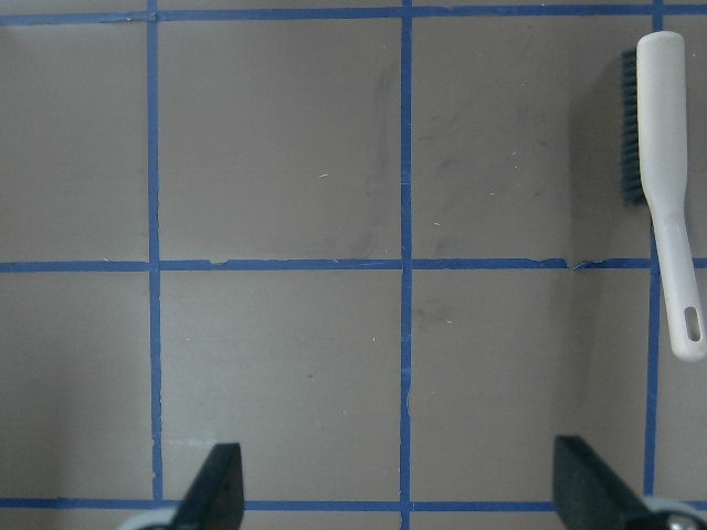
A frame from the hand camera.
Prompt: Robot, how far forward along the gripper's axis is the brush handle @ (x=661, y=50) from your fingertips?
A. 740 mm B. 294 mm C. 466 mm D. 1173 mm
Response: B. 294 mm

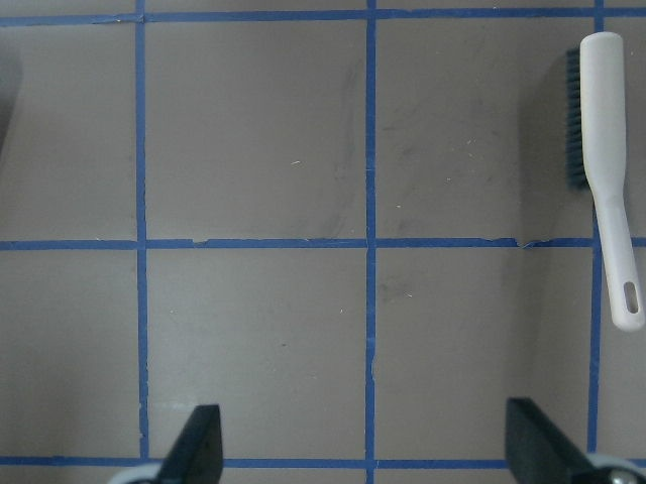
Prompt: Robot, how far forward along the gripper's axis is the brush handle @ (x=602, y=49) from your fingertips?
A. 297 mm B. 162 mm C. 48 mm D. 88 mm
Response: A. 297 mm

